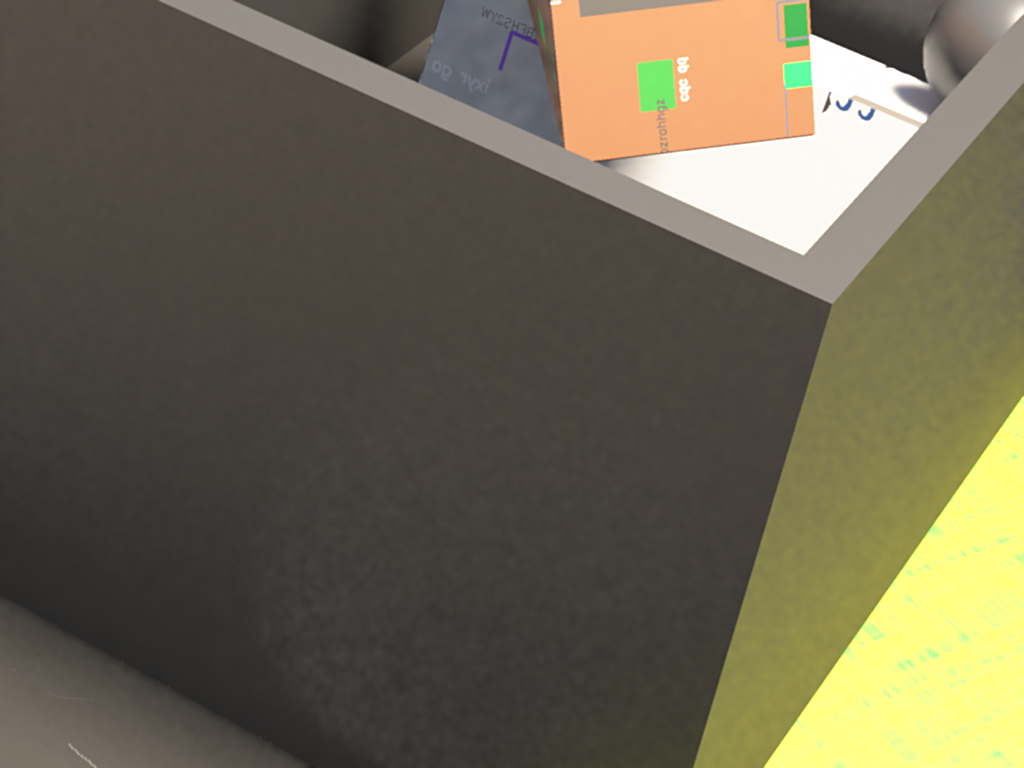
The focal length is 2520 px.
**Question:** Estimate how far from the lens the surface at (x=301, y=198) is.
**Answer:** 61.5 cm

**Question:** Which sits in front relative to the camera, the surface at (x=484, y=59) or the surface at (x=44, y=686)?
**Answer:** the surface at (x=44, y=686)

**Question:** How far is the surface at (x=430, y=479) from where the picture was taken?
**Answer:** 64.0 cm

**Question:** Need depth of the surface at (x=289, y=464) from the camera.
**Answer:** 66.3 cm

